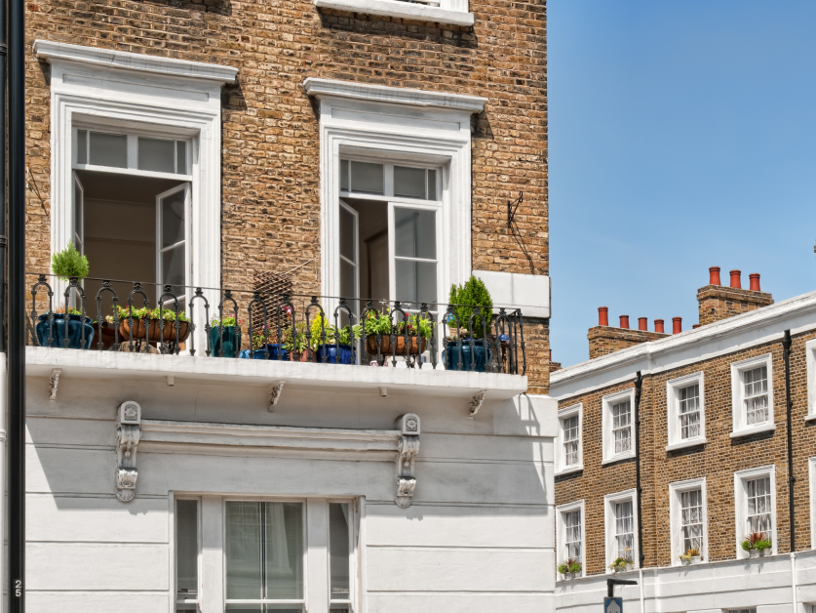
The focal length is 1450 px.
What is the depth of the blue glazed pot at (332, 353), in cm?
1385.2
